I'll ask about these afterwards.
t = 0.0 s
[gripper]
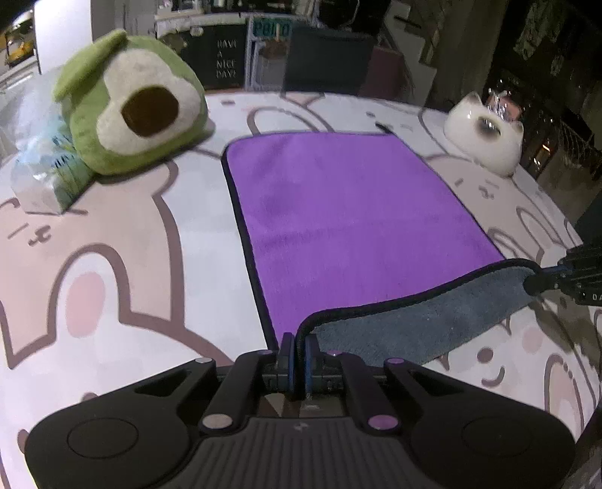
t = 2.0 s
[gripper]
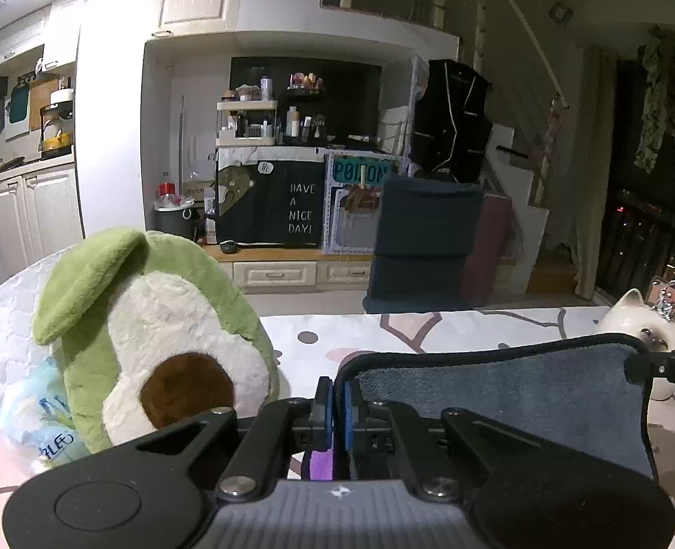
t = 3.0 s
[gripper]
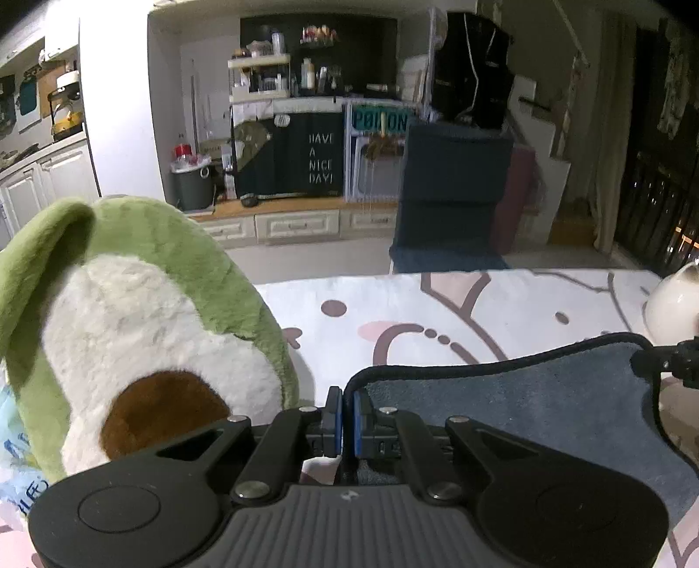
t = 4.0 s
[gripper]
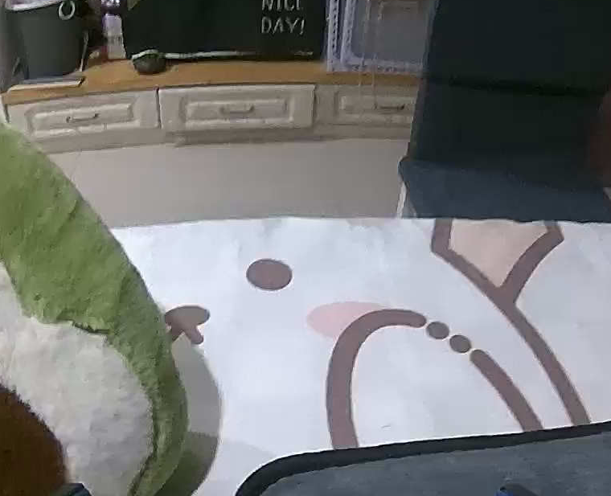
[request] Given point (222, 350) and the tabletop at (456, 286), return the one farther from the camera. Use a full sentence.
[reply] Comparing how far point (222, 350) and the tabletop at (456, 286) are from the camera, the farther is the tabletop at (456, 286).
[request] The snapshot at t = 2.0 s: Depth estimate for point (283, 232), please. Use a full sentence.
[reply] Seen from the camera, point (283, 232) lies at a depth of 197.7 cm.
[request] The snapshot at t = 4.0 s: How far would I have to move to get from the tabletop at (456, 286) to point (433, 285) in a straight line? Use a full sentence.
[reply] The distance separating the tabletop at (456, 286) and point (433, 285) is roughly 1.3 cm.
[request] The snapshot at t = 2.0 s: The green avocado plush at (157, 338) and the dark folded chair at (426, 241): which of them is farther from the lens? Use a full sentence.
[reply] Looking at the green avocado plush at (157, 338) and the dark folded chair at (426, 241), the one further back is the dark folded chair.
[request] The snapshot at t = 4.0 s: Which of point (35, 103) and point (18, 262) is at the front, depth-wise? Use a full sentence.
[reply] For point (35, 103) versus point (18, 262), closer to the camera is point (18, 262).
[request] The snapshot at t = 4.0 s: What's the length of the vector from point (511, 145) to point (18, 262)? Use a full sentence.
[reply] Point (18, 262) lies at a distance from point (511, 145) of about 101.8 cm.
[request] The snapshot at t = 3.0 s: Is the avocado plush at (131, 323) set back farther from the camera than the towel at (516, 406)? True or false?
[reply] false
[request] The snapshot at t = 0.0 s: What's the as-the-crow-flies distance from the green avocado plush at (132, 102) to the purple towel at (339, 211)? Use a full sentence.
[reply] The direct distance between the green avocado plush at (132, 102) and the purple towel at (339, 211) works out to 25.7 cm.
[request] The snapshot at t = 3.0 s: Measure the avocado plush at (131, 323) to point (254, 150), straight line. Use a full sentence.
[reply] Point (254, 150) lies at a distance from the avocado plush at (131, 323) of about 176.6 cm.
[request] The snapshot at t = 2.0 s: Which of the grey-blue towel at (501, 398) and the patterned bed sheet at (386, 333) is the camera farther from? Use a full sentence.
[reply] Of the grey-blue towel at (501, 398) and the patterned bed sheet at (386, 333), the one farther from the camera is the patterned bed sheet.
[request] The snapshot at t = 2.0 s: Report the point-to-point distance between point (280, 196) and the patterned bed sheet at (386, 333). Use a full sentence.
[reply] The straight-line distance between point (280, 196) and the patterned bed sheet at (386, 333) is 159.6 cm.
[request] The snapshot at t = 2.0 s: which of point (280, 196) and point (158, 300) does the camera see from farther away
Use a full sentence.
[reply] From the camera's viewpoint, the farther of point (280, 196) and point (158, 300) is point (280, 196).
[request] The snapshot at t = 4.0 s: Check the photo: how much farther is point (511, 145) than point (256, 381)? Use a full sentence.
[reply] Point (511, 145) is farther from the camera than point (256, 381) by 78.0 cm.
